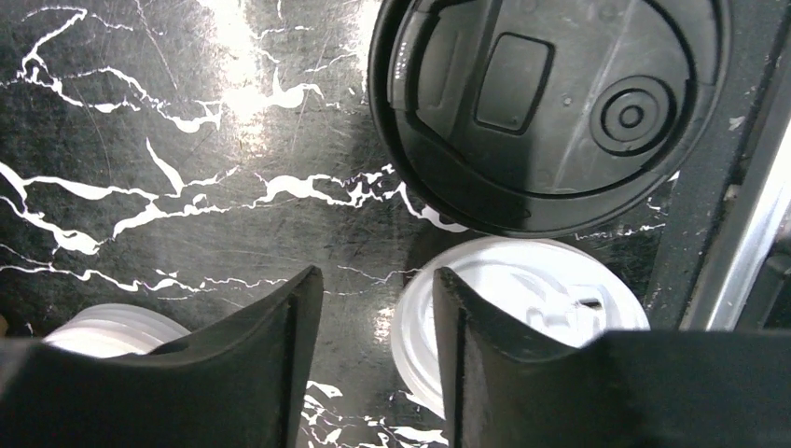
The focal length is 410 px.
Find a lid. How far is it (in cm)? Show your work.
Position in the image: (539, 95)
Edge pixels: (374, 118), (707, 118)
Size in pixels = 707 - 374 = 333 px
Real size ≈ 8.0 cm
Depth = focal length × real size / size in pixels = 410 × 8.0 / 333 = 9.8 cm
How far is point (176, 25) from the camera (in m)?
0.136
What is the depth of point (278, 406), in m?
0.086
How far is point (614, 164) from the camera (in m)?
0.099
